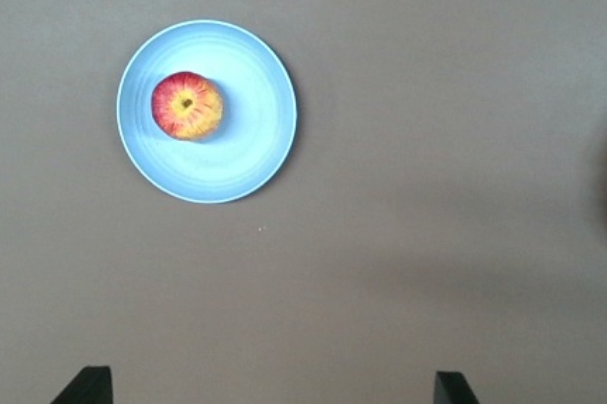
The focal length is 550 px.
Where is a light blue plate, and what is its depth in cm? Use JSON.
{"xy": [217, 169], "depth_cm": 62.7}
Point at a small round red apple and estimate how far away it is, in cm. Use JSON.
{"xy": [186, 100], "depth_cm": 56.2}
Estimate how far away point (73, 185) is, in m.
0.65
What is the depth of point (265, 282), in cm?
65.7
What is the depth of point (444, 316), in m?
0.65
